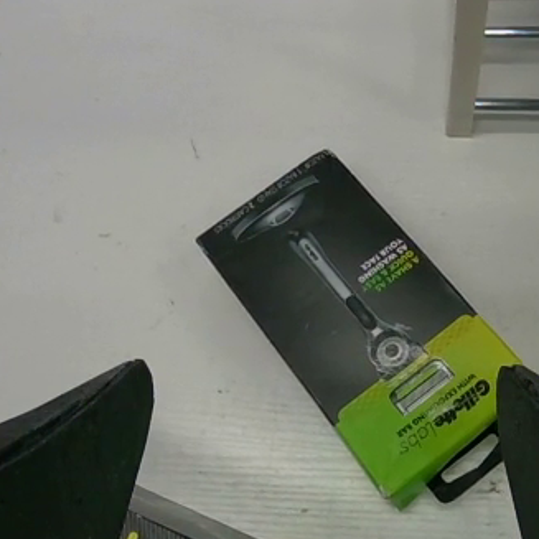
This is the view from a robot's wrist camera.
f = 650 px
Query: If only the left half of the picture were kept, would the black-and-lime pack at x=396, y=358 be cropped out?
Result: yes
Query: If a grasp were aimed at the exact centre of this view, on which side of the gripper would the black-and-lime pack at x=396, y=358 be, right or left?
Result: right
